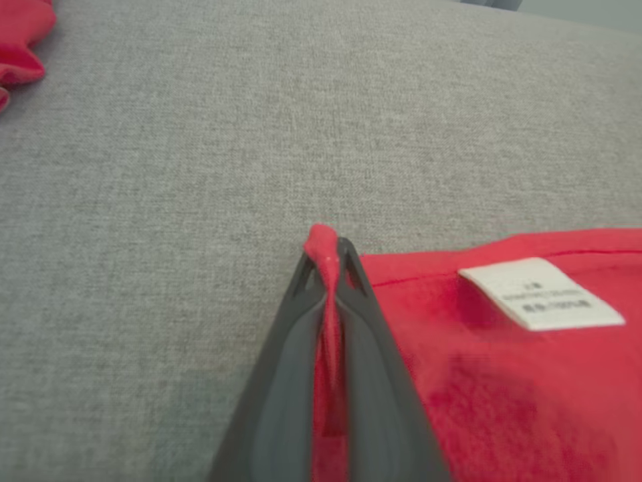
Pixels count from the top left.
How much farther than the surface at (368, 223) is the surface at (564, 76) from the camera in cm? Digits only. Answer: 4.9
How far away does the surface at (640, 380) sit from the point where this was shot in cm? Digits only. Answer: 10.1
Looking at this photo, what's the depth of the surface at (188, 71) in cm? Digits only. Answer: 13.4
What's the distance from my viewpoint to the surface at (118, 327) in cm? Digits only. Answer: 9.1
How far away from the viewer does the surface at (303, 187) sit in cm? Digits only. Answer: 11.6
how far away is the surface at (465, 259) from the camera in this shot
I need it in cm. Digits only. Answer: 11.1
